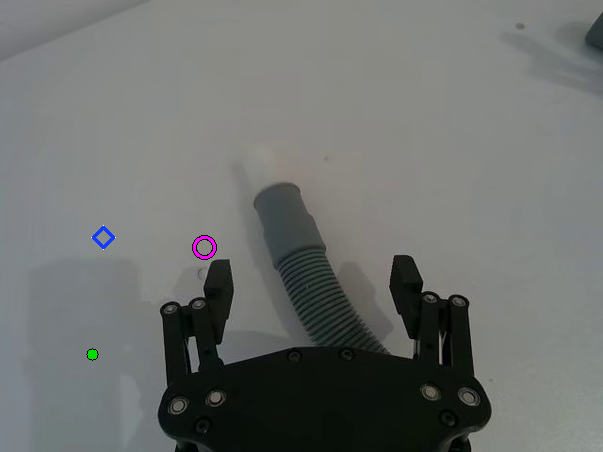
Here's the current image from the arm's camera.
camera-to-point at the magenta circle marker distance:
0.20 m
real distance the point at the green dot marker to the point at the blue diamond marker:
0.06 m
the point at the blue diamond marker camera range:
0.20 m
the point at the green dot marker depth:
0.18 m
